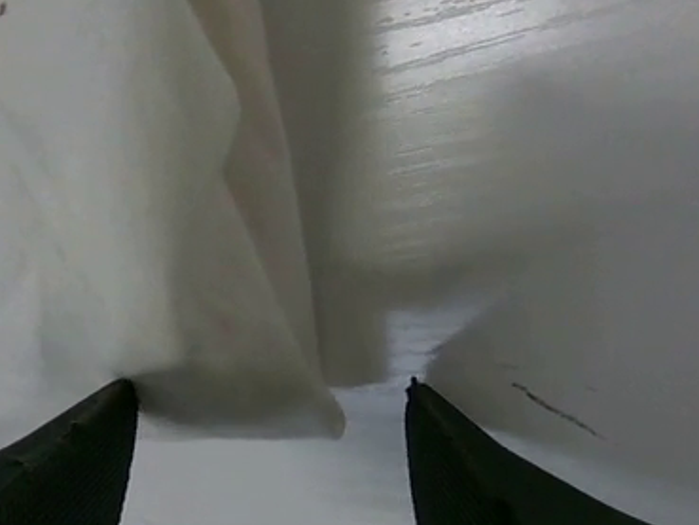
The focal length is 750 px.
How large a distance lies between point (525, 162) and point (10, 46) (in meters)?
0.08

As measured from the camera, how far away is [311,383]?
0.459 ft

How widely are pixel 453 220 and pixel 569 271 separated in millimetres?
22

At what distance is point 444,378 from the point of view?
0.15 metres

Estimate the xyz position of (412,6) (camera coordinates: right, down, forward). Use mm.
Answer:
(10, -42, 127)

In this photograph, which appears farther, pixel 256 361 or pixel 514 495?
pixel 256 361

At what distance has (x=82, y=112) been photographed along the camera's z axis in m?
0.11

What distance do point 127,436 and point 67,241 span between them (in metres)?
0.04

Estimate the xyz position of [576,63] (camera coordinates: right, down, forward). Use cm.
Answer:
(3.5, -3.1, 12.0)

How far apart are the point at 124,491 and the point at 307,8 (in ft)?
0.31

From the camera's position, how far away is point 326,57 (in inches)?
5.37

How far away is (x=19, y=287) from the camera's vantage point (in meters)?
0.13

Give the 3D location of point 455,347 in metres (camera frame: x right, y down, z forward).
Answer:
(0.020, 0.017, 0.145)

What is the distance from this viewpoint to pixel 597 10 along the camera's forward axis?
116 mm

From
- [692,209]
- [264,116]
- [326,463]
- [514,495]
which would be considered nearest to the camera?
[514,495]

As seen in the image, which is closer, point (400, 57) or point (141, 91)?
point (141, 91)

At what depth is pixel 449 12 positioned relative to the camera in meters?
0.12

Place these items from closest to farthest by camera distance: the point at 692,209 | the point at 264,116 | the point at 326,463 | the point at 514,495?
the point at 514,495, the point at 692,209, the point at 264,116, the point at 326,463

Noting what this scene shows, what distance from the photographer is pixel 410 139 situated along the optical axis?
135mm

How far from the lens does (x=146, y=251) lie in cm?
11.5

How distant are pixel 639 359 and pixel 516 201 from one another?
0.04 meters

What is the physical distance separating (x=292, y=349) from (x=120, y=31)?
61 mm

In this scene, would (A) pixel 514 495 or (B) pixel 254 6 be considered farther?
(B) pixel 254 6
